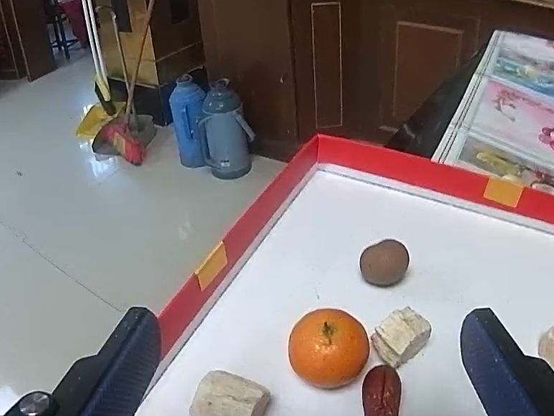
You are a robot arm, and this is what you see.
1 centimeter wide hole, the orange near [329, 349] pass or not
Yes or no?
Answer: no
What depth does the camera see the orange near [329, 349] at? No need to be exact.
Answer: The depth is 17 centimeters.
